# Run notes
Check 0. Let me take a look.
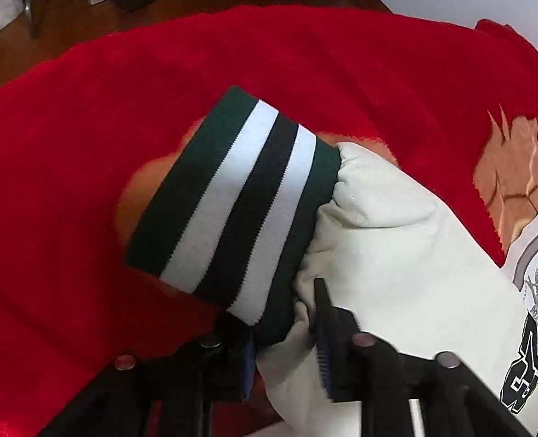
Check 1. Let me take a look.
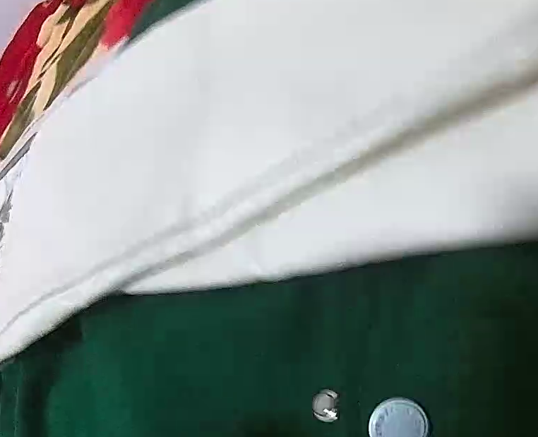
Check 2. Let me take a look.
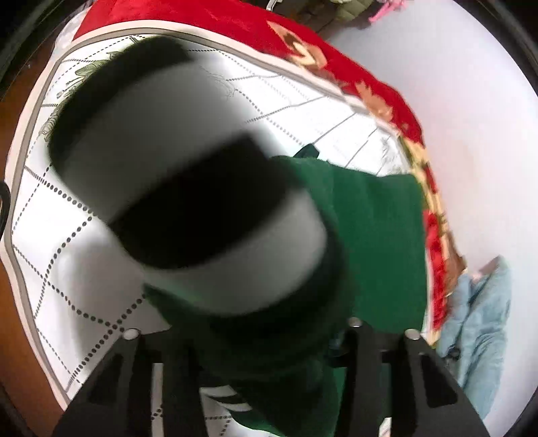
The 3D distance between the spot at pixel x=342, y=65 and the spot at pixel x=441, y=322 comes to 88.2 centimetres.
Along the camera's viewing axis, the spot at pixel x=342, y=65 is 39.0 centimetres out.
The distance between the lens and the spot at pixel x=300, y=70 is 25.2 centimetres.
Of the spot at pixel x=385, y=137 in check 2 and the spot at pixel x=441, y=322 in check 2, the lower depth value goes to the spot at pixel x=385, y=137 in check 2.
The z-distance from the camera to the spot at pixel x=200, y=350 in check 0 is 7.4 centimetres.
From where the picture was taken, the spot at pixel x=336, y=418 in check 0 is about 8.5 centimetres away.
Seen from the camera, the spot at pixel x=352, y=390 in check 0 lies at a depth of 6.5 centimetres.
